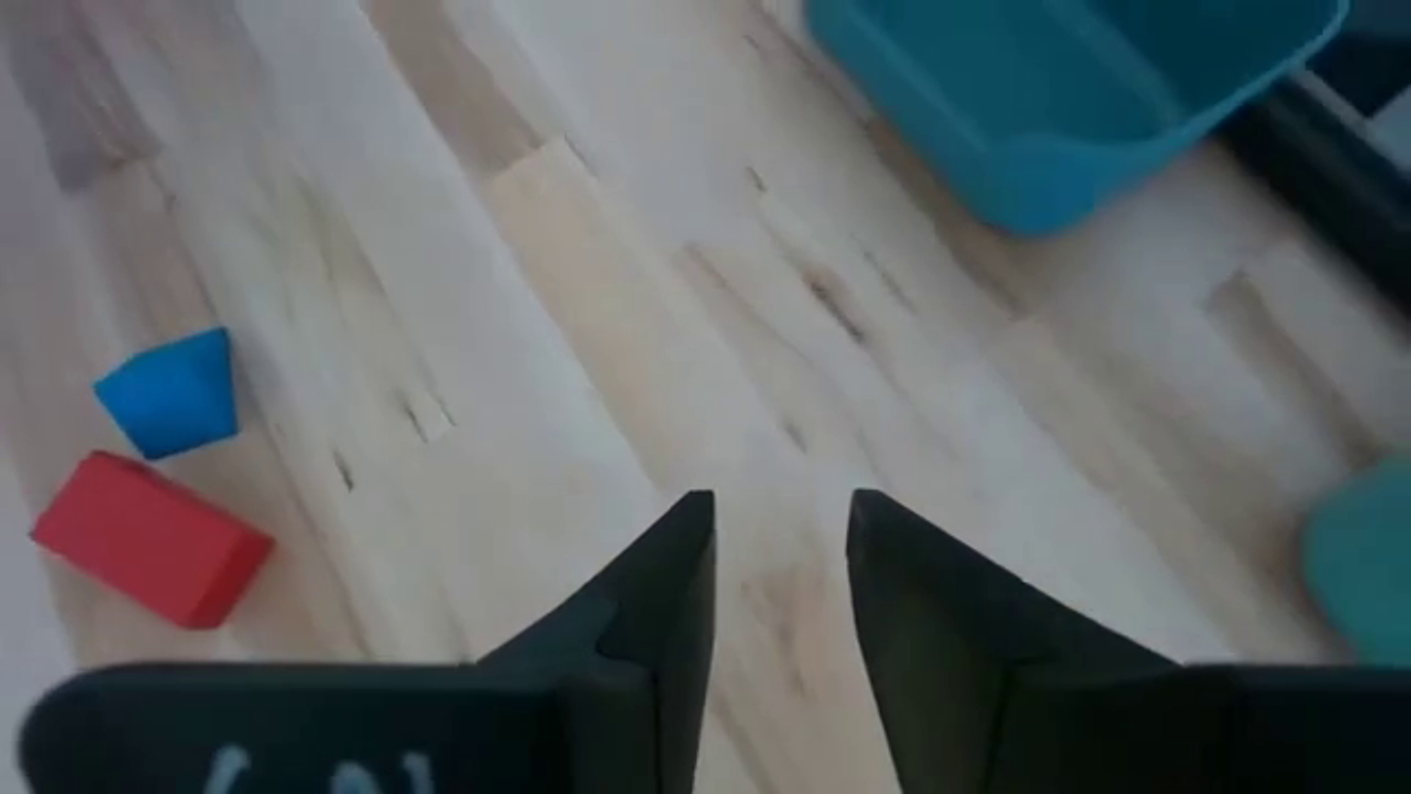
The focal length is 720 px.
point-to-point distance the red block at [173, 552]–the blue bin at [1046, 95] (cm)	32.0
the red block at [173, 552] tip-to-tip length (cm)	6.5
the red block at [173, 552]-the blue bin at [1046, 95] closer to camera	red block
